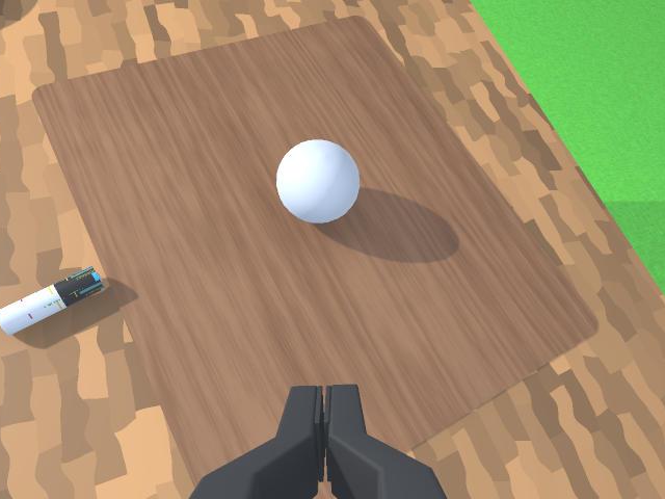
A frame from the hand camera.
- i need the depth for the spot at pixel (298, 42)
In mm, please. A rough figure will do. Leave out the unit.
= 566
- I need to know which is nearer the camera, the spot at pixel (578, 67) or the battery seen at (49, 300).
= battery seen at (49, 300)
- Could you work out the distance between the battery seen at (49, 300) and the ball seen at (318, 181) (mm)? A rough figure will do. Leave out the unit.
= 201
